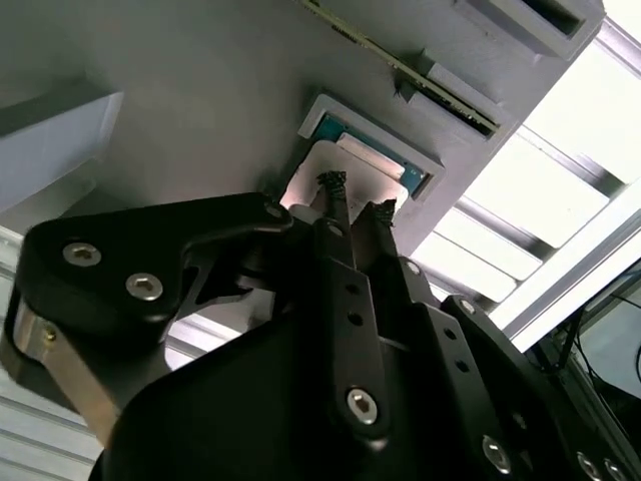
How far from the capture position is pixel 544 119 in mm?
161

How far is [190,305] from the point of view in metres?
0.096

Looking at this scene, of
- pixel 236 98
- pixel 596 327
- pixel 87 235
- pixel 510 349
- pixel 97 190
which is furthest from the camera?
pixel 596 327

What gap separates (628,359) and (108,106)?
1504 mm

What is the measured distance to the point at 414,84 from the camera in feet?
0.448

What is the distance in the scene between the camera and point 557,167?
0.171 m

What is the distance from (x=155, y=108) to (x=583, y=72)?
0.168 meters

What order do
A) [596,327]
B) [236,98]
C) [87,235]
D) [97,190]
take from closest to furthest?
[87,235], [236,98], [97,190], [596,327]

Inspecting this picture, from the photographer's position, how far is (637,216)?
0.181m

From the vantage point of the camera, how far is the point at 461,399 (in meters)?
0.073

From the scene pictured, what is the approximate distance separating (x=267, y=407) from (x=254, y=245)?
0.158 feet

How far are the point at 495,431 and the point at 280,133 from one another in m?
0.129

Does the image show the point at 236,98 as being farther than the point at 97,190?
No

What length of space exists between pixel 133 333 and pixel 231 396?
0.066 feet

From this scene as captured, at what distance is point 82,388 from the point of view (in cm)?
6.5

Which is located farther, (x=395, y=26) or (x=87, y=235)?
(x=395, y=26)

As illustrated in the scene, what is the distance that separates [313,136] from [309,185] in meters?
0.019

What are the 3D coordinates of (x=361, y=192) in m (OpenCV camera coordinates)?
(0.017, -0.018, 0.158)

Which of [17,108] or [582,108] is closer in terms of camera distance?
[17,108]

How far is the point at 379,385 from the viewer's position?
0.068m

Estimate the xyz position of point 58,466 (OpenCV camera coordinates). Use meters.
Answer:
(-0.206, 0.181, 0.311)

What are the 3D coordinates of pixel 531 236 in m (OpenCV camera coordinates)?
(0.103, -0.001, 0.191)

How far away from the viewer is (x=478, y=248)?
0.194 metres
